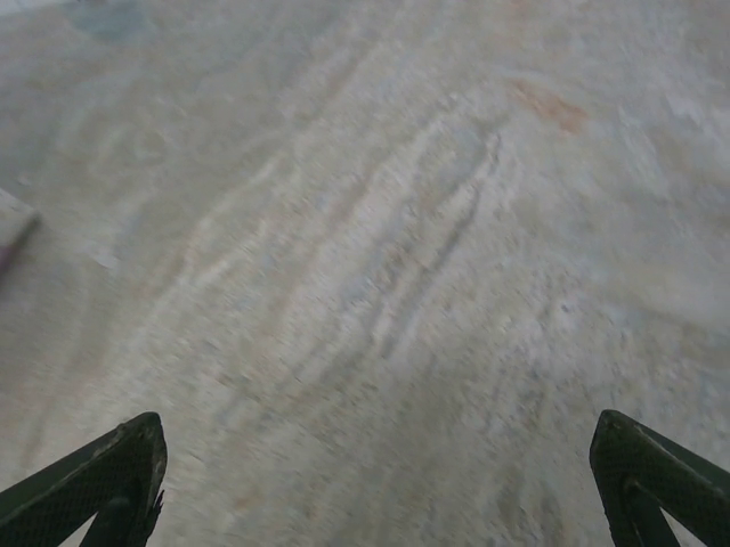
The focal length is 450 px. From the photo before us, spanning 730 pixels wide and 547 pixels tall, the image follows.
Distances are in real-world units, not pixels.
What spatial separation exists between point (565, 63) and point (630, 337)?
0.561ft

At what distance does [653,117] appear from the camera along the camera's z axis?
0.214 m

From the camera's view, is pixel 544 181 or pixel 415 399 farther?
pixel 544 181

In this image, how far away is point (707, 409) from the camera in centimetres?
13.9

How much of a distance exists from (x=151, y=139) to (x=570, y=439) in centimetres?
28.4

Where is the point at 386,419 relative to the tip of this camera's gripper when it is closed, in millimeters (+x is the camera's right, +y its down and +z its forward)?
(4, 16, 61)

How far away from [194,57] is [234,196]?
171mm

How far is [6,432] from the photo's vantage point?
18.1 centimetres

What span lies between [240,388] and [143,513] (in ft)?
0.286

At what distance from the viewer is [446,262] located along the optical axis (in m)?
0.188

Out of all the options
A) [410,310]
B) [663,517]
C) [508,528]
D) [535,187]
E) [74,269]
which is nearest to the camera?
[663,517]

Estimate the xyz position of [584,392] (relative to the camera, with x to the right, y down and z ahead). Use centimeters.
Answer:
(7.2, 4.0, 14.9)

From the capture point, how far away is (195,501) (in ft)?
0.497

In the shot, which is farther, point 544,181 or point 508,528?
point 544,181

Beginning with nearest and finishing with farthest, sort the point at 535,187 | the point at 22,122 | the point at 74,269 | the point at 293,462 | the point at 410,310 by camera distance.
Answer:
1. the point at 293,462
2. the point at 410,310
3. the point at 535,187
4. the point at 74,269
5. the point at 22,122

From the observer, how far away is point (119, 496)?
0.263ft

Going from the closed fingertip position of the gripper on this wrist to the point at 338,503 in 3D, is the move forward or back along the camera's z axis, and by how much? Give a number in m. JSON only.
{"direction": "forward", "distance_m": 0.049}

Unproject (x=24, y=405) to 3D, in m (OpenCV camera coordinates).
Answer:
(-0.146, 0.055, 0.187)

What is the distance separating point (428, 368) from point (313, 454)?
1.99 inches

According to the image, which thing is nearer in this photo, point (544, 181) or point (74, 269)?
point (544, 181)

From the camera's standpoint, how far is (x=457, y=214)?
20.2cm

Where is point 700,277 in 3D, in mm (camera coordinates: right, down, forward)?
(123, 1, 164)

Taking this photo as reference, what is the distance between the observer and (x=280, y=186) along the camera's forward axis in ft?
0.770

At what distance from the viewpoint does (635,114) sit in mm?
218

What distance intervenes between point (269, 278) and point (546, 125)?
6.17 inches

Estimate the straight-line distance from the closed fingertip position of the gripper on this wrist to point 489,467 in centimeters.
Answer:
6.5

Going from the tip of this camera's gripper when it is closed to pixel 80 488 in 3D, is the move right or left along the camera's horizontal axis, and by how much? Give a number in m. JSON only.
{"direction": "left", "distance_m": 0.047}
